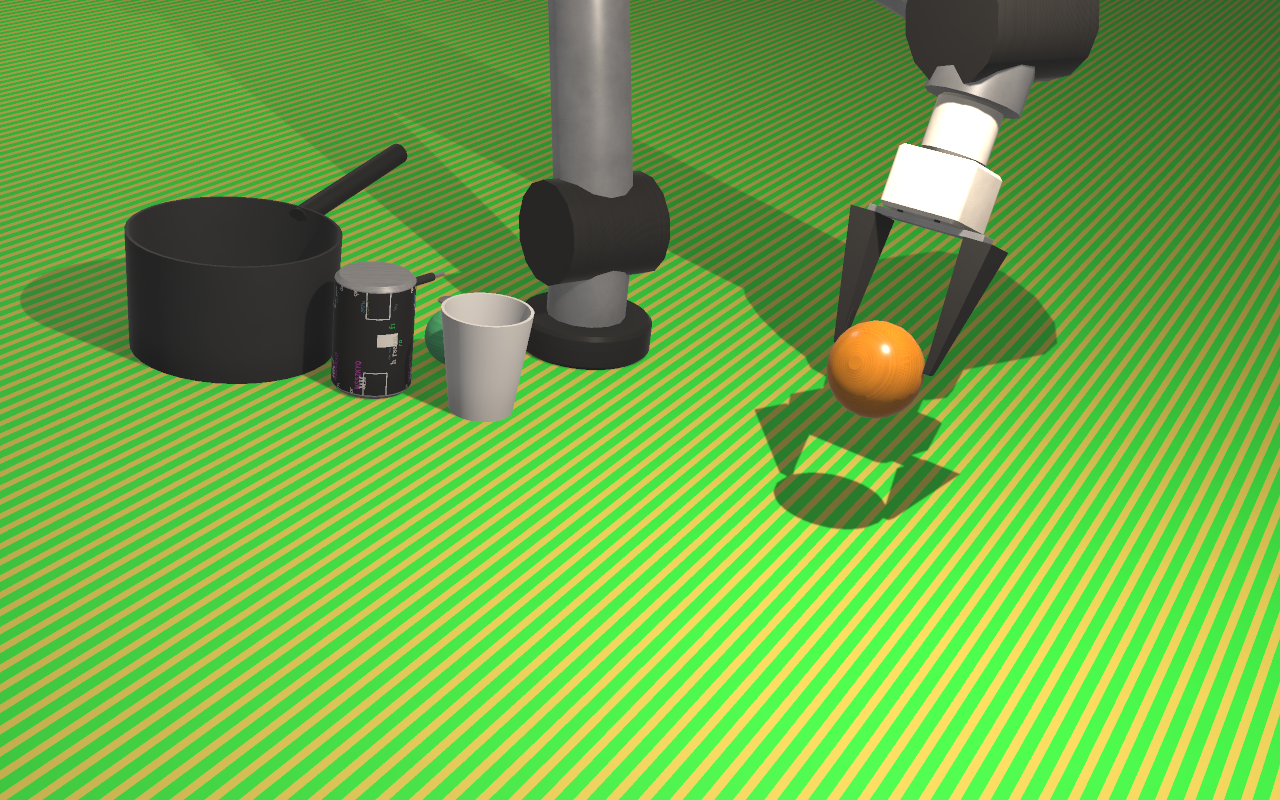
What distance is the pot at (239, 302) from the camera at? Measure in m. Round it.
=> 1.6 m
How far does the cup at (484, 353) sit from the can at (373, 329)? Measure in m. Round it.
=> 0.1 m
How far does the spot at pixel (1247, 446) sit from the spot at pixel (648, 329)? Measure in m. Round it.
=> 0.6 m
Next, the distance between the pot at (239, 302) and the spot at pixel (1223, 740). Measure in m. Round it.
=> 0.9 m
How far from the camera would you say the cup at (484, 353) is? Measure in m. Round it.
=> 1.6 m
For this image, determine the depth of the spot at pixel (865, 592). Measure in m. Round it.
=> 1.4 m
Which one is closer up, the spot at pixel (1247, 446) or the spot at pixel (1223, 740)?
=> the spot at pixel (1223, 740)
